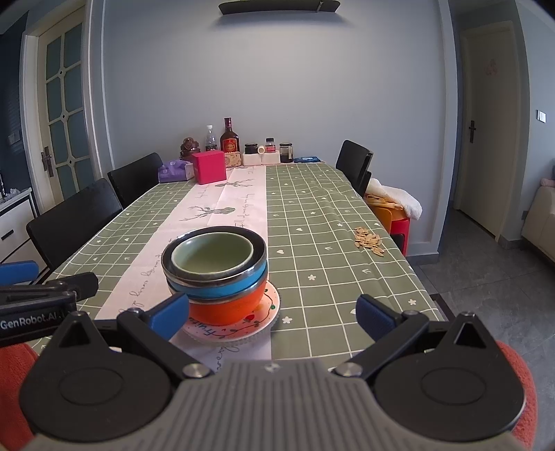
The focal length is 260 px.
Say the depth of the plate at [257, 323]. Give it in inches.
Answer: 12.3 in
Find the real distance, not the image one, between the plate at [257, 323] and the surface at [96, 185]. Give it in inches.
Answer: 30.2 in
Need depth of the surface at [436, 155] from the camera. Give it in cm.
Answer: 131.0 cm
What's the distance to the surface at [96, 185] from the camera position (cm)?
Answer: 72.8 cm
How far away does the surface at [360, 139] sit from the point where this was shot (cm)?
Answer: 129.3 cm
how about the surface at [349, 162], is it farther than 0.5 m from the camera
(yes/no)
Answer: yes
